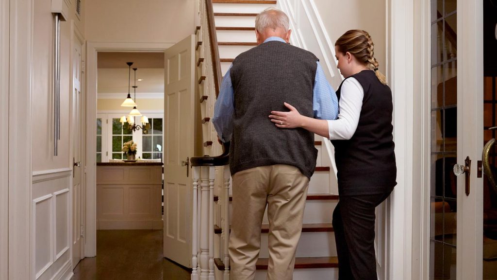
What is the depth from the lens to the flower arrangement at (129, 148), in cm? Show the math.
Opposite edges: (130, 140), (130, 155)
Real size across the view ≈ 29.2 cm
Size in pixels = 155 - 140 = 15 px
Focal length ≈ 470 px
Distance = focal length * real size / size in pixels = 470 * 29.2 / 15 = 914.9 cm
